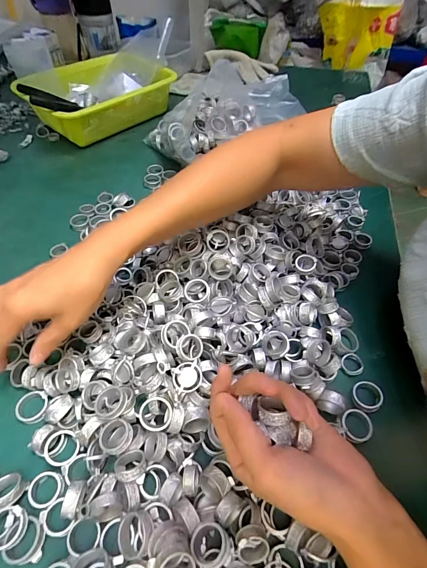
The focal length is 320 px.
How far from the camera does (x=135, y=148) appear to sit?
590 millimetres

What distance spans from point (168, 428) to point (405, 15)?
2051mm

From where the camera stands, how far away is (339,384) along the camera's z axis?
0.319 m

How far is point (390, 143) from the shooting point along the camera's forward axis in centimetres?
25.7

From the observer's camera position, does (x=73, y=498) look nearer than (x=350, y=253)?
Yes

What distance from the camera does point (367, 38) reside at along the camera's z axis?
1329 mm

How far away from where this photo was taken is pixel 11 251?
1.401ft

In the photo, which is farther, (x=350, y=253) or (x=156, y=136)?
(x=156, y=136)

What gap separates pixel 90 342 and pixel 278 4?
6.339 ft

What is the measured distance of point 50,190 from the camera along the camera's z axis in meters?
0.506

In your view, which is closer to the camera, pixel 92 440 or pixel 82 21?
pixel 92 440

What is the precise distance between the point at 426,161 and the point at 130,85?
59.3cm

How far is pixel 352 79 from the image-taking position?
0.801m

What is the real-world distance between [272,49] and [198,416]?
1620 millimetres

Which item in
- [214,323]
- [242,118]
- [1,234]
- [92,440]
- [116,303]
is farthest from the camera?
[242,118]

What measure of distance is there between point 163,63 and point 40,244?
0.575 metres

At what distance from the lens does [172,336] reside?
1.020 ft

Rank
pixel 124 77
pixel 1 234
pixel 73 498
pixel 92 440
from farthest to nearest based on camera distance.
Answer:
pixel 124 77
pixel 1 234
pixel 92 440
pixel 73 498

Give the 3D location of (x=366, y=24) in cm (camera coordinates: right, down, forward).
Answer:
(63.9, -108.4, 129.5)

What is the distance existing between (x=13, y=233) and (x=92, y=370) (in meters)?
0.268

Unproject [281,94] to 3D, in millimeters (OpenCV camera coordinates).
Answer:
(156, -429, 710)

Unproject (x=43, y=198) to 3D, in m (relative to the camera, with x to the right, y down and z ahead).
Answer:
(-0.264, -0.133, 0.498)

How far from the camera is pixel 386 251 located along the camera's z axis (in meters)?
0.431
